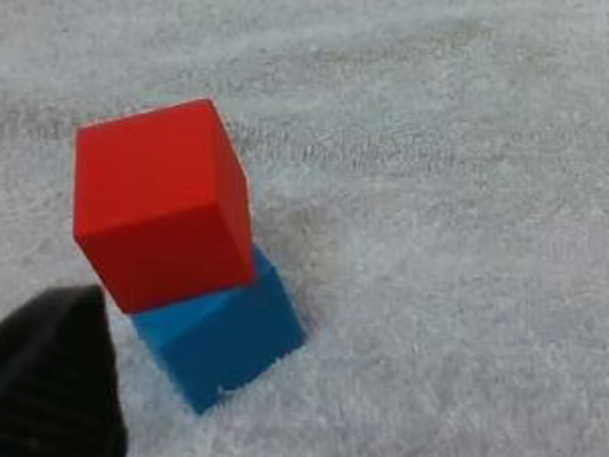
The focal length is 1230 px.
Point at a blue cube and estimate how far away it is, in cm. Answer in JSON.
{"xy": [215, 342], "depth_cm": 34.6}
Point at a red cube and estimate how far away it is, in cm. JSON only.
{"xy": [160, 191], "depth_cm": 32.2}
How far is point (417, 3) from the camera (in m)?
0.47
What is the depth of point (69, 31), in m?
0.48
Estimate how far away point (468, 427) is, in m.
0.34
